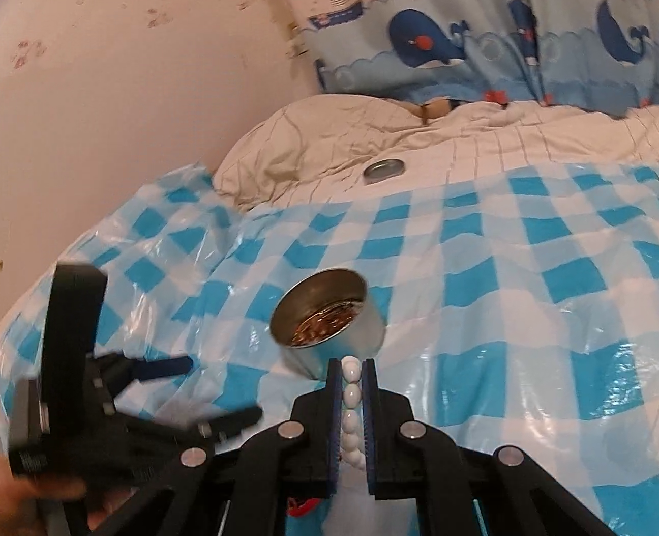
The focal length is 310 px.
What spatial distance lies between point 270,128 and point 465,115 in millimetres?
574

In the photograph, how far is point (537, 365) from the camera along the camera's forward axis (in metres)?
0.169

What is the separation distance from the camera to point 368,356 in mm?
257

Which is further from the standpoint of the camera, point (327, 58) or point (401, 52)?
point (327, 58)

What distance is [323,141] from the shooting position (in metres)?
0.883

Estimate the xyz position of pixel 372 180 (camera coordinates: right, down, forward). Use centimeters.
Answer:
(9.2, -19.0, 65.9)

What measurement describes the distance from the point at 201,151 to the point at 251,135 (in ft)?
0.641

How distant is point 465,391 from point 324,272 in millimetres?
177

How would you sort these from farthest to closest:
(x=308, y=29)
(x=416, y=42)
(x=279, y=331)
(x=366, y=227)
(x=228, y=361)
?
(x=308, y=29)
(x=416, y=42)
(x=366, y=227)
(x=228, y=361)
(x=279, y=331)

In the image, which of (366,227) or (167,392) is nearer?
(167,392)

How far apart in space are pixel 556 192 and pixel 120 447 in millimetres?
520

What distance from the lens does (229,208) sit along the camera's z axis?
2.089ft

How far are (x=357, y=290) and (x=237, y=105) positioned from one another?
43.14 inches

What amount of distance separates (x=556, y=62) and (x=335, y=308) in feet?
3.089

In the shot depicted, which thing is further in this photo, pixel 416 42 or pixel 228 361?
pixel 416 42

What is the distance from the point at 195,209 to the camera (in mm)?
574

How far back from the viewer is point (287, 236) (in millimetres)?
467

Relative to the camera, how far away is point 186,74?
88.0cm

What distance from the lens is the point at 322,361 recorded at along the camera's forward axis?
24.8 centimetres

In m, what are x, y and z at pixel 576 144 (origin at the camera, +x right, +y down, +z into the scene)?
(0.500, -0.272, 0.459)

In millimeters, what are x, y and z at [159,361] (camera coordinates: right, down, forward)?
(-141, 73, 222)

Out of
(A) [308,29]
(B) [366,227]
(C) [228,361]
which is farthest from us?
(A) [308,29]

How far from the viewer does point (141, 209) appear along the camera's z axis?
520mm
